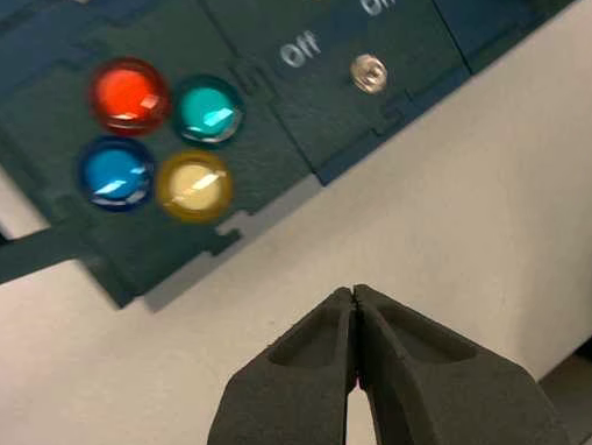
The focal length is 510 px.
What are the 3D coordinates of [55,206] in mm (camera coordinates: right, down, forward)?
(-102, -7, 218)

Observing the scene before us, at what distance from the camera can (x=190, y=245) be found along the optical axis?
0.233 metres

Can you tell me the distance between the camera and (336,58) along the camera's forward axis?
0.786ft

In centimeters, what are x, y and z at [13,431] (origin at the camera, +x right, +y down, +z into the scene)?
(-16.8, 12.5, 30.7)

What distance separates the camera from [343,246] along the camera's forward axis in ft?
1.131

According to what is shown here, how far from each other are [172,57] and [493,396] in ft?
0.642

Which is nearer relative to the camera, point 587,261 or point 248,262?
point 248,262

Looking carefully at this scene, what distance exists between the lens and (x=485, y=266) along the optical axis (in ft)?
1.230

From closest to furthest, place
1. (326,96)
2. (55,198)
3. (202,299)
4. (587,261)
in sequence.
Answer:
(55,198) → (326,96) → (202,299) → (587,261)

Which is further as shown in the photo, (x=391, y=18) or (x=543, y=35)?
(x=543, y=35)

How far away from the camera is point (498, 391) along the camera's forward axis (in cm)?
7.6

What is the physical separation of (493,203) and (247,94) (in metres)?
0.224

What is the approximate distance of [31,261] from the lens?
0.219 metres

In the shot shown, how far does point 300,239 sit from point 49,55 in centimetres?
18.2

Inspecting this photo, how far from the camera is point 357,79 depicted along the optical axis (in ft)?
0.794

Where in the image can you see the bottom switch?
(368,73)

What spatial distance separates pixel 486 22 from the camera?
0.256 metres

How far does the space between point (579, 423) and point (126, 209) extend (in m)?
0.533
